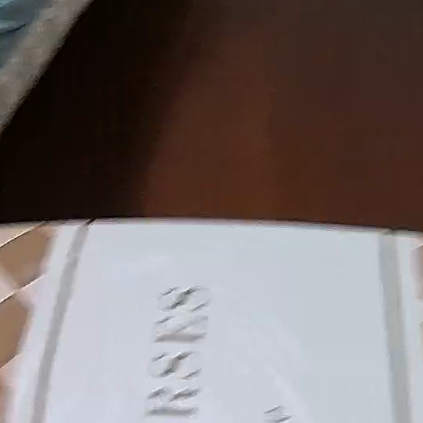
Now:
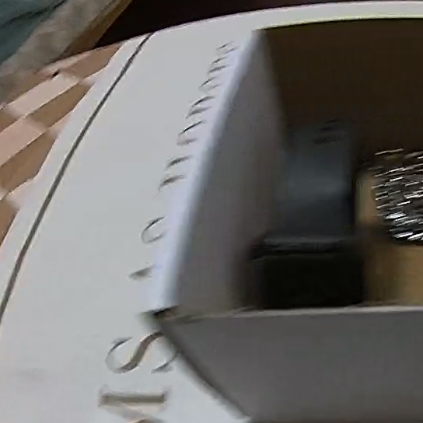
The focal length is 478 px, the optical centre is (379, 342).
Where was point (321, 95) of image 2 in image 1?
out of view
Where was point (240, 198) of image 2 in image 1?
out of view
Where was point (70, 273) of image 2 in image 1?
out of view
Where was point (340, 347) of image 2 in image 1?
out of view
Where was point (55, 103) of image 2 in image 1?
out of view
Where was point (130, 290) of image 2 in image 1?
out of view
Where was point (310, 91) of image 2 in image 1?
out of view
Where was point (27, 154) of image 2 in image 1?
out of view
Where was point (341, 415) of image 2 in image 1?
out of view
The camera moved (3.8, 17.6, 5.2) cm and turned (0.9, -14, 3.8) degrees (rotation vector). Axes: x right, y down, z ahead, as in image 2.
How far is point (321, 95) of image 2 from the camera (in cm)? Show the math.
Match in image 1: out of view, so can't triangulate
Depth by eye ≈ 16.5 cm
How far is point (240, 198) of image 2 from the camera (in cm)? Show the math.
Match in image 1: out of view, so can't triangulate
Depth by eye ≈ 12.8 cm
